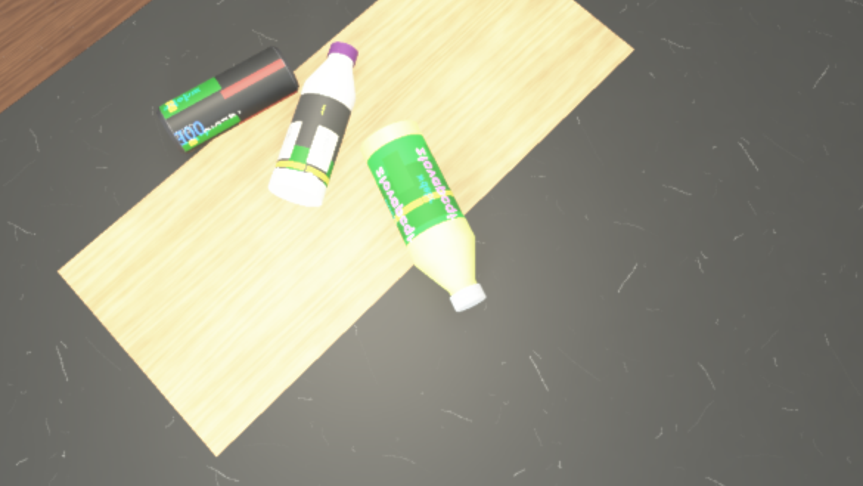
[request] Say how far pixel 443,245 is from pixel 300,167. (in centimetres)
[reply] 15.2
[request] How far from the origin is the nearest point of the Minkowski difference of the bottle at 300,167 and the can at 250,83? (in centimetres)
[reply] 0.6
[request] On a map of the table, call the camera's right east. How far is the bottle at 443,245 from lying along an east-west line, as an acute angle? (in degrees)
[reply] 65
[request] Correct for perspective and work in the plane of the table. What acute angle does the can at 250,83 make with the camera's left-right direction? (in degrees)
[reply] 33
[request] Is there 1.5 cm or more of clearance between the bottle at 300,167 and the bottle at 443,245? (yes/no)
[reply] yes
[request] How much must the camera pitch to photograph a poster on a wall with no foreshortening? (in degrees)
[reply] 75
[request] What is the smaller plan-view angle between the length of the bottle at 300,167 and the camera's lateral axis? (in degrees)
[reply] 75
